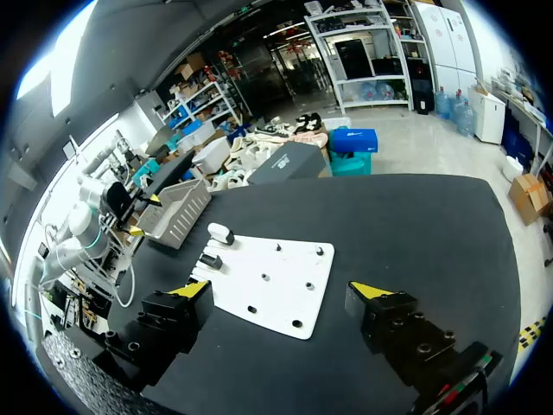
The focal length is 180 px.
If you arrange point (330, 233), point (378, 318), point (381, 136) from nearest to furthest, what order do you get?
point (378, 318) < point (330, 233) < point (381, 136)

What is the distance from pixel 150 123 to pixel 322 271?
5.428 m

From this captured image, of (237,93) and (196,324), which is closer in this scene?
(196,324)

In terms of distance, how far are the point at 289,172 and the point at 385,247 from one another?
55.7 centimetres

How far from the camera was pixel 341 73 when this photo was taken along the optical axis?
2.074 meters

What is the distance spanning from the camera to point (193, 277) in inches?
14.50

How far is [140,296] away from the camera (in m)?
0.413

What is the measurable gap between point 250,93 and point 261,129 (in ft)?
10.020

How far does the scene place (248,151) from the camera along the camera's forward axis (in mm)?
1015

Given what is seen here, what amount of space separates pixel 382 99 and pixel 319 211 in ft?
9.748

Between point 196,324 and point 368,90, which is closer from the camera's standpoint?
point 196,324

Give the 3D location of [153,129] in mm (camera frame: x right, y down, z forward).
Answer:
(-3391, -2352, 3583)

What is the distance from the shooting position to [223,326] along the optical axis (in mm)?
271

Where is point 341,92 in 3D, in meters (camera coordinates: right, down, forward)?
(1.021, -2.082, 2.389)

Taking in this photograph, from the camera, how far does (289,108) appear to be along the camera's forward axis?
362.1 cm

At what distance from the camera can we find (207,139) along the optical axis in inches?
96.34

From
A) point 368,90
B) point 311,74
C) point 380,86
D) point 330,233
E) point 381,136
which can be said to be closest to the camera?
point 330,233

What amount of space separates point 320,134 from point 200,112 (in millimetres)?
3641

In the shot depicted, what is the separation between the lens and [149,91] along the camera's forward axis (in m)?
3.199

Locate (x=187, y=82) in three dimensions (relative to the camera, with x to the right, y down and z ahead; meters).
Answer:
(-1.975, -2.882, 2.733)

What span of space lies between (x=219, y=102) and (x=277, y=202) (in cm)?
368.1

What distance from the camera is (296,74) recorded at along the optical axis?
117.33 inches

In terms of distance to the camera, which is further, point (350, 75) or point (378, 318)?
point (350, 75)
